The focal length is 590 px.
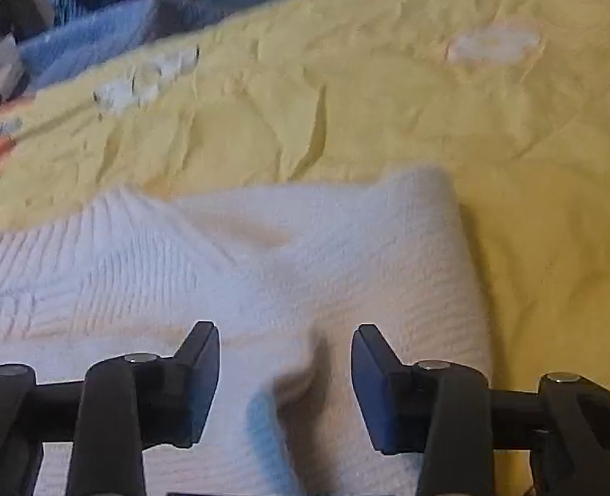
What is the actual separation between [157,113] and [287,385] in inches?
11.09

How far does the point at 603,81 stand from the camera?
26.9 cm

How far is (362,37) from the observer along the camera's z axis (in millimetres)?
394

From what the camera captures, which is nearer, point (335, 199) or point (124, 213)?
point (335, 199)

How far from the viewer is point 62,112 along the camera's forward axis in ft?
1.663

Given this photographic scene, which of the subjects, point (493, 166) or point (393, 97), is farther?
point (393, 97)

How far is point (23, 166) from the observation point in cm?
43.2

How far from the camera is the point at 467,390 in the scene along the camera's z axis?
0.296 feet

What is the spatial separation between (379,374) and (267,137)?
252mm

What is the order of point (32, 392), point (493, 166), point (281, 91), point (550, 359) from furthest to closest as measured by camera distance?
1. point (281, 91)
2. point (493, 166)
3. point (550, 359)
4. point (32, 392)

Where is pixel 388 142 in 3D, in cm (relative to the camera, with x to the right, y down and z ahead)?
(4.2, -5.3, 29.6)

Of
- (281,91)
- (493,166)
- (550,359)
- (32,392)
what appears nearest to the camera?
(32,392)

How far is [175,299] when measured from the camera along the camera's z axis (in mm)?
253

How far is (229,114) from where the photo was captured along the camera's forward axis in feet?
1.202

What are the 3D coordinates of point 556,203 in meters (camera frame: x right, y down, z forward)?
(0.101, -0.016, 0.222)

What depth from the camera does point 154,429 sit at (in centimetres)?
9.6

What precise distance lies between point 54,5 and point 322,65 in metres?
1.394

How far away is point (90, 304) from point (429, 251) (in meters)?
0.169

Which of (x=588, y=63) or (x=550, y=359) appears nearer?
(x=550, y=359)

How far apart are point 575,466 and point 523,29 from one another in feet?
1.083

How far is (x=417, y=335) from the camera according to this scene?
0.586 ft

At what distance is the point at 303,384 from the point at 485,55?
236mm

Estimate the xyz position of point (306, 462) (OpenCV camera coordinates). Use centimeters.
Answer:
(0.1, 6.2, 16.3)
